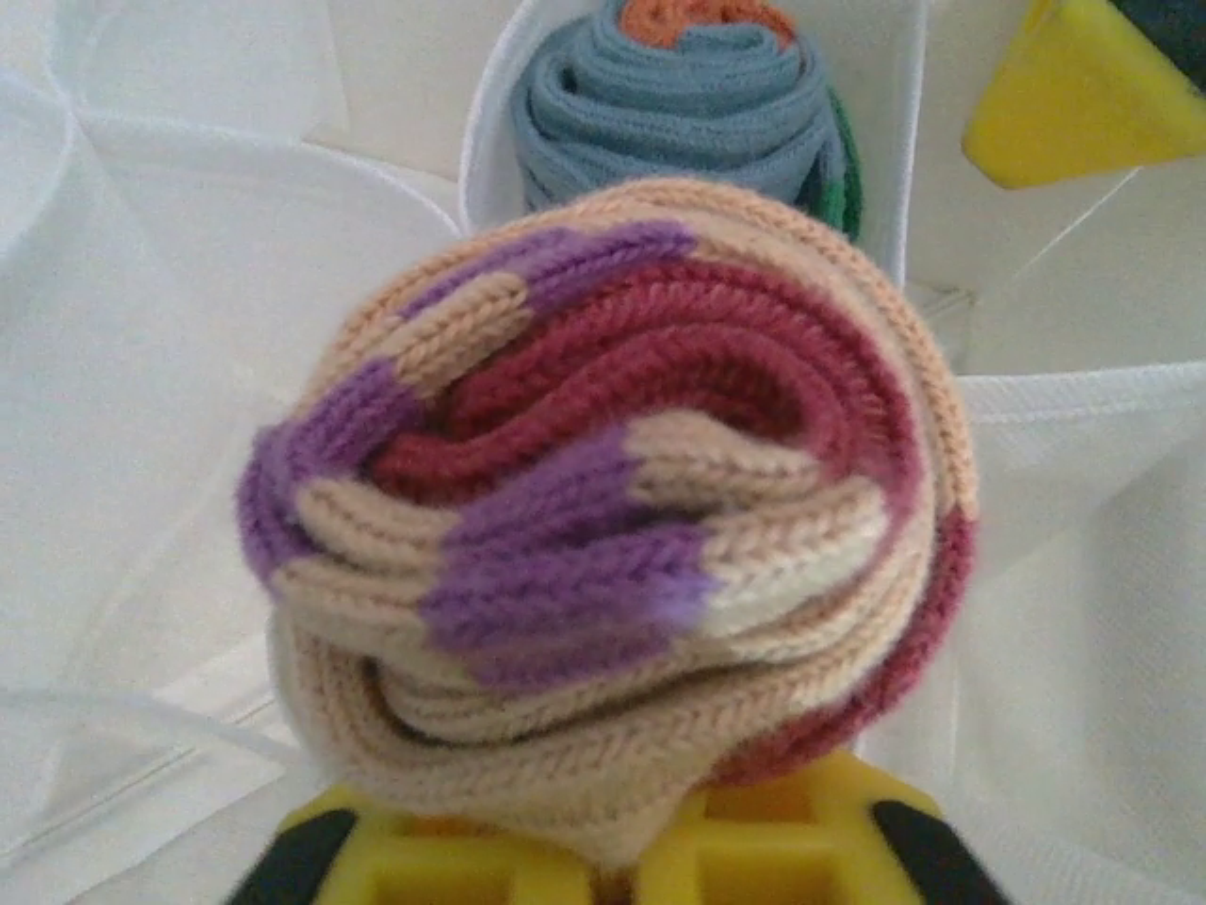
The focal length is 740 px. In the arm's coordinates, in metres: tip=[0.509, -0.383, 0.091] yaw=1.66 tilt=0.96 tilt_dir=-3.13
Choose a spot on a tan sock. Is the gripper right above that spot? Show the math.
Tan sock: at (622, 510)
Spot straight below the gripper: (616, 727)
Offset right in the image ~ -0.004 m
Offset up in the image ~ 0.006 m
Image right, in the arm's axes = (cos(yaw), sin(yaw)) = (cos(1.66), sin(1.66)) = (-0.089, 0.996)
Image up, in the arm's axes = (-sin(yaw), cos(yaw)) = (-0.996, -0.089)
Move = offset right * image right + offset up * image up = -0.004 * (-0.089, 0.996) + 0.006 * (-0.996, -0.089) = (-0.006, -0.005) m
New position = tip + move = (0.509, -0.383) + (-0.006, -0.005) = (0.503, -0.388) m
Length of the move = sqrt((-0.006)**2 + (-0.005)**2) = 0.008 m
Lined up (within 0.02 m)? 0.008 < 0.02, so yes
